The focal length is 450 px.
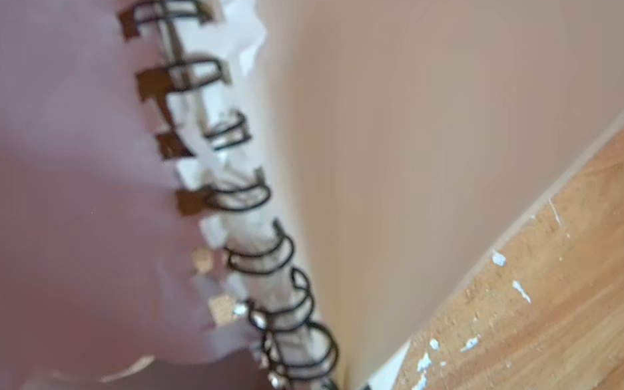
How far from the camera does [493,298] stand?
247 mm

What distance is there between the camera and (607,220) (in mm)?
299

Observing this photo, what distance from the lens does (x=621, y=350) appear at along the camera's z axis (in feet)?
1.013

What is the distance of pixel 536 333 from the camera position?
265 millimetres

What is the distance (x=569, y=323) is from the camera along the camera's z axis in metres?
0.281

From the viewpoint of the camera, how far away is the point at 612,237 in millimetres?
303

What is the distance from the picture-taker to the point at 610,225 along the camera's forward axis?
0.302 m

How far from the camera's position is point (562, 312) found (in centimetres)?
27.8

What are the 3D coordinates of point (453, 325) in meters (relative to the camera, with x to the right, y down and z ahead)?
(0.071, 0.060, 0.233)

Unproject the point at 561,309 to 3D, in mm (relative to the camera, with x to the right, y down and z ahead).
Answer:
(149, 63, 277)

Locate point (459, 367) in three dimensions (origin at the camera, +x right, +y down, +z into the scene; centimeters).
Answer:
(7.4, 8.0, 23.5)

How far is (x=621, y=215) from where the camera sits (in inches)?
12.09
